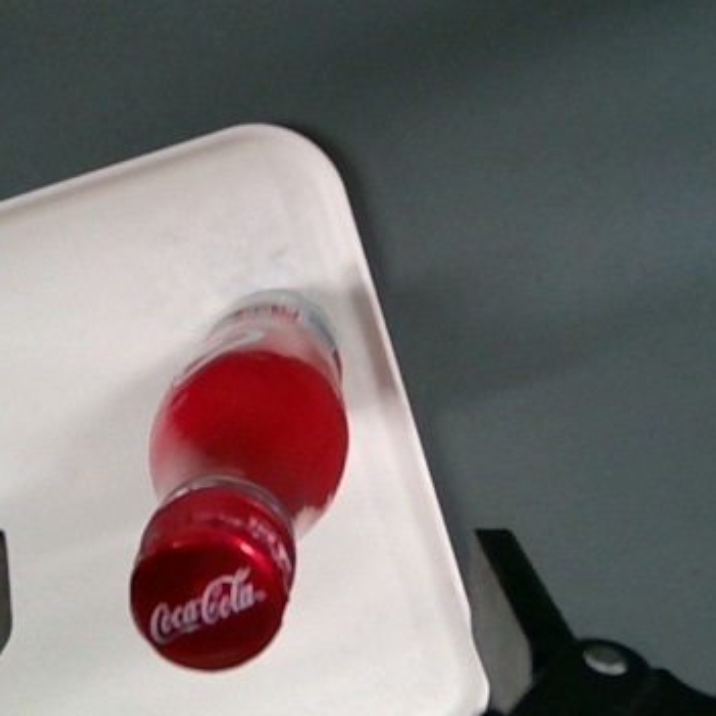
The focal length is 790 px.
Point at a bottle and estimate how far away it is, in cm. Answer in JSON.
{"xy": [251, 423], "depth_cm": 18.3}
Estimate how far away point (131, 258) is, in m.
0.303
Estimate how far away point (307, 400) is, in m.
0.196
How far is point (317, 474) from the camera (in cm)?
18.8
